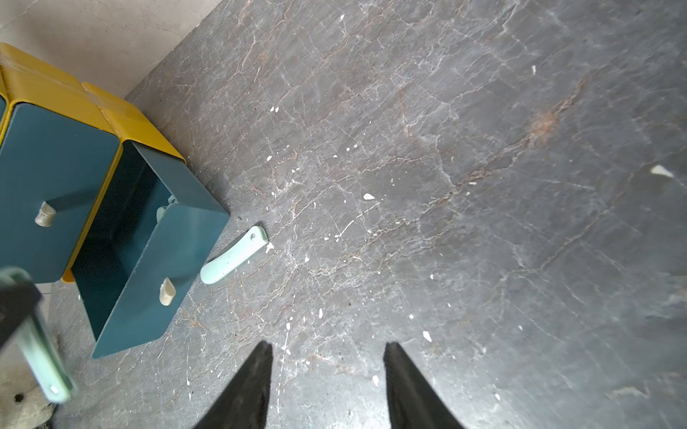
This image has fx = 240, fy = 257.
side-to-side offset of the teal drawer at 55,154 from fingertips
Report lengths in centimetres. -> left 26.1 centimetres
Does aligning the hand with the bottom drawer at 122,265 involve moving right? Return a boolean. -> false
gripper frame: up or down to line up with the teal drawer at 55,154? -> up
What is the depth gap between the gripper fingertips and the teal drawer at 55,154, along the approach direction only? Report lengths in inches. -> 6.4 inches
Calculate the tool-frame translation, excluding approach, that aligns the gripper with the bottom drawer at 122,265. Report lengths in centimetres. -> left 30.5 centimetres, down 13.1 centimetres
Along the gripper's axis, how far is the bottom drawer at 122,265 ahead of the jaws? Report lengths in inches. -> 8.6 inches
